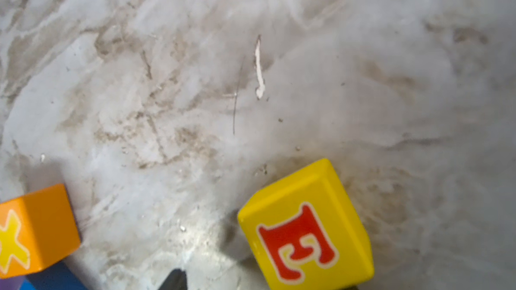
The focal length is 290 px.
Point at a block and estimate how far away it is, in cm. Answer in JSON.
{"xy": [31, 231], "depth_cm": 11.3}
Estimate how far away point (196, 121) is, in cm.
10.7
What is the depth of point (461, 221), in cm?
8.4
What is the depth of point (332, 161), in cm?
9.3
